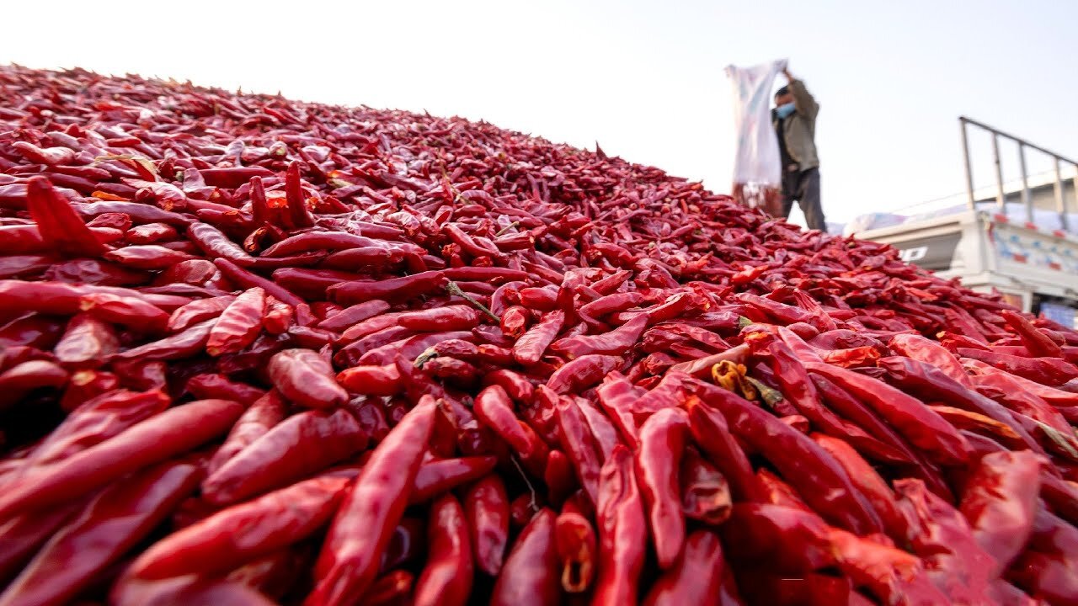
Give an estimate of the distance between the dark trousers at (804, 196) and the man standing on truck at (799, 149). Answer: about 1.1 ft
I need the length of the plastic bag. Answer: about 3.3 ft
